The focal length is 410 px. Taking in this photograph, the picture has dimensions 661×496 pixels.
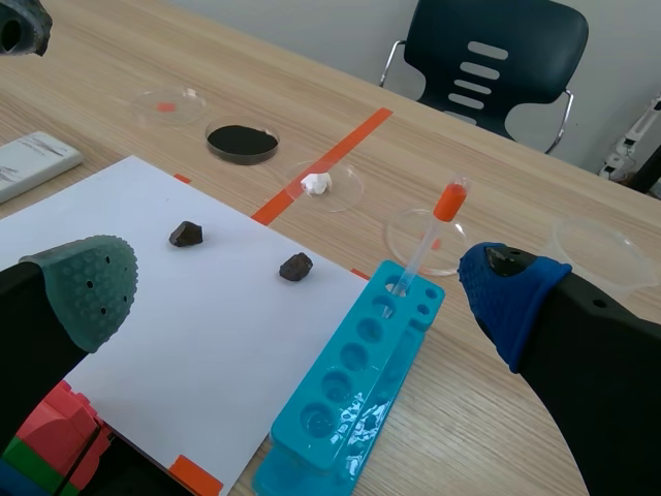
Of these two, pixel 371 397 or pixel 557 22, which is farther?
pixel 557 22

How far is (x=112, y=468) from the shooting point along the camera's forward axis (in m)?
0.237

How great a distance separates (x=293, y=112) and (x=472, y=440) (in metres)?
0.450

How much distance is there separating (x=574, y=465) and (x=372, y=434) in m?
0.168

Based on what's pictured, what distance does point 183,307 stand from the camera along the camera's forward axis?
0.318 meters

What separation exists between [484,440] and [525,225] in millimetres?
270

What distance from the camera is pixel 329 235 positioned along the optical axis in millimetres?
403

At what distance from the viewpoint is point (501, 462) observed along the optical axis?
278 millimetres

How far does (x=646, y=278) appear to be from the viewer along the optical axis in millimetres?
438

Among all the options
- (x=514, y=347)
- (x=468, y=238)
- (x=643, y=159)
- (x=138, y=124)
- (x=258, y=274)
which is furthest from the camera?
(x=643, y=159)

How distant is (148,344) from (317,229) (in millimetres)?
186

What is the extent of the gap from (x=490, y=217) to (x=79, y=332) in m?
0.451

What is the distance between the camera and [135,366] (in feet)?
0.915

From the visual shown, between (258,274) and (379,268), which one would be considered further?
(258,274)

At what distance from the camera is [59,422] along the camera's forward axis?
20.7 centimetres

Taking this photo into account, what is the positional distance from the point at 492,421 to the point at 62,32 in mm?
764

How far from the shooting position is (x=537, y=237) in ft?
1.510

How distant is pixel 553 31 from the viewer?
100.7 centimetres

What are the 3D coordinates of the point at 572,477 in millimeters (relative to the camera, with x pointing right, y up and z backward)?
(165, -163, -280)

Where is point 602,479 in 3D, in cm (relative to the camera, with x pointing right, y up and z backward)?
(4.8, -4.2, -7.2)

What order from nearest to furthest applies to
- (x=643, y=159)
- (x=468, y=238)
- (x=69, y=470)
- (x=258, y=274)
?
(x=69, y=470)
(x=258, y=274)
(x=468, y=238)
(x=643, y=159)

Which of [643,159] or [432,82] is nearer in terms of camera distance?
[432,82]

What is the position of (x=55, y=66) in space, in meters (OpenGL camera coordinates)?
(-0.379, 0.241, -0.535)
